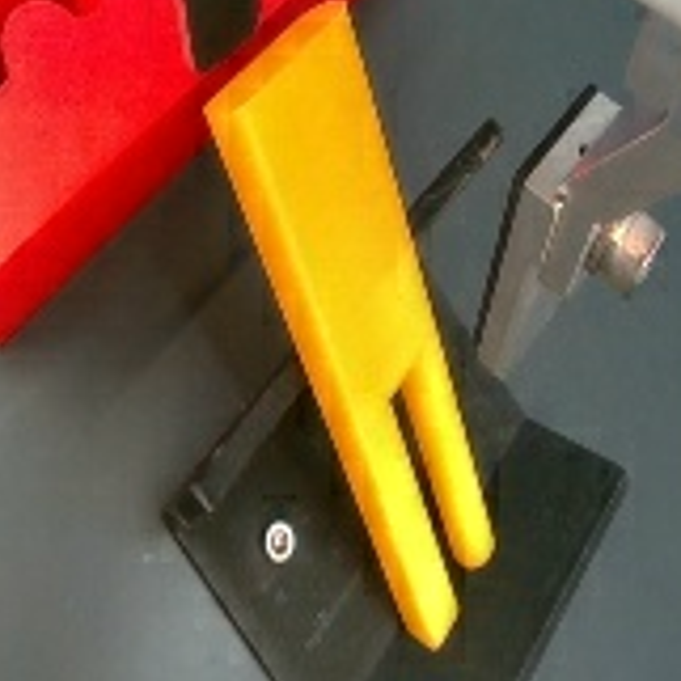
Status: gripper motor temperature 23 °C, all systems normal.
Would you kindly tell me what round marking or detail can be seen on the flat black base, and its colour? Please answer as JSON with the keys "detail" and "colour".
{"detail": "small ring with a dark centre", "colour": "white"}
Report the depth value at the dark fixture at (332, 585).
223 mm, roughly.
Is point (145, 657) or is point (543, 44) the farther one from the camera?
Point (543, 44), it's more distant.
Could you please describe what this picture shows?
A yellow two-pronged piece stands over a black base on a grey surface, with part of a red object at the upper left and a metal bracket at the right.
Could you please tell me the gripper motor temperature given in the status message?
23 °C
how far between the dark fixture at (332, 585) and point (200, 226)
approx 104 mm
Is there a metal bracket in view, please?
Yes, there is.
